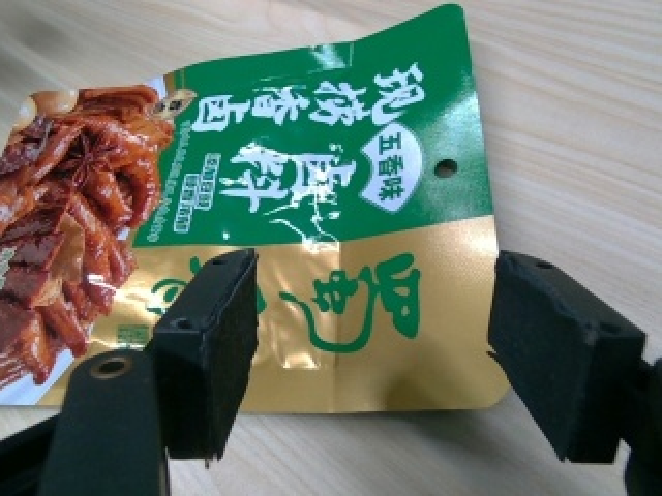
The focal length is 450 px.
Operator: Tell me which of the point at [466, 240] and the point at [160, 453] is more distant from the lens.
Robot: That would be the point at [466, 240].
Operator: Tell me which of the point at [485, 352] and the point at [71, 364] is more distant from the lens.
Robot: That would be the point at [71, 364].
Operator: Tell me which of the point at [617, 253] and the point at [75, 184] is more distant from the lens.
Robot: That would be the point at [75, 184].
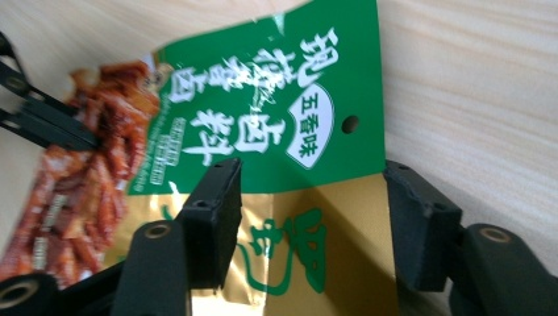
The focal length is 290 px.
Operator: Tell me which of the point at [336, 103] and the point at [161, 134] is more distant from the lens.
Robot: That would be the point at [161, 134].
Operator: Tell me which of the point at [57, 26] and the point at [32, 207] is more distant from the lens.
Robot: That would be the point at [57, 26].
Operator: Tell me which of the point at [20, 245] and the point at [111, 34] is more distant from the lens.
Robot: That would be the point at [111, 34].
